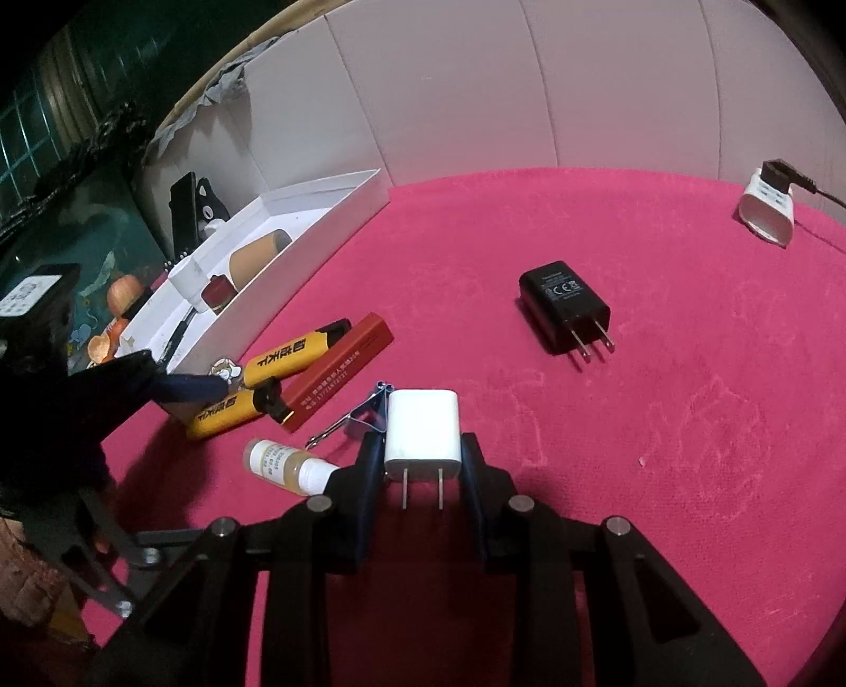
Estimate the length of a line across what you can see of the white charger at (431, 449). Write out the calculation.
Physical size: about 2.6 cm
Endpoints: (385, 449), (460, 449)
Size in the image = 460 - 385 = 75 px
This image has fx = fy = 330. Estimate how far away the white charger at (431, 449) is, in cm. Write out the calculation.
Distance from the camera = focal length * physical size / size in the image = 330 * 2.6 / 75 = 11.4 cm
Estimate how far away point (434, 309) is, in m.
0.189
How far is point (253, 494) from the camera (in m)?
0.144
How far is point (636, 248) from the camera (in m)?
0.170
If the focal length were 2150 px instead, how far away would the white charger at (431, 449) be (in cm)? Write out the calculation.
Distance from the camera = focal length * physical size / size in the image = 2150 * 2.6 / 75 = 74.5 cm
